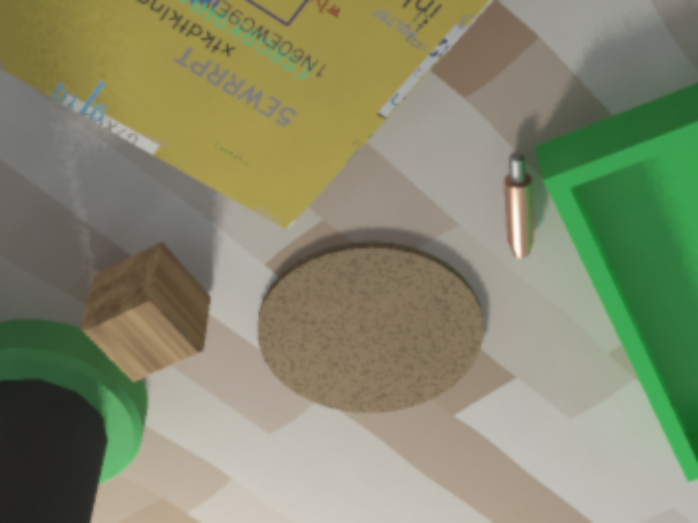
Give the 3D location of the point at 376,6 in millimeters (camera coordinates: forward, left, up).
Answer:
(349, -9, 82)

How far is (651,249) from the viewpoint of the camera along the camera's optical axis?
0.425m

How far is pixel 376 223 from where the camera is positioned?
1.376ft

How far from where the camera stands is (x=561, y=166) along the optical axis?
38.2 cm

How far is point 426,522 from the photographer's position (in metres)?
0.536

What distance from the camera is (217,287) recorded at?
440mm

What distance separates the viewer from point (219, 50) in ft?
1.177

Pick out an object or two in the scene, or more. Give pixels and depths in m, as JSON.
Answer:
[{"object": "plug", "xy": [520, 207], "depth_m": 0.402}, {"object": "cube", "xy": [148, 313], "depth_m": 0.403}, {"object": "coaster", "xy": [370, 327], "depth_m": 0.448}]

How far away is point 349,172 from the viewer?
40.4cm

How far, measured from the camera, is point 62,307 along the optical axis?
44.6 cm
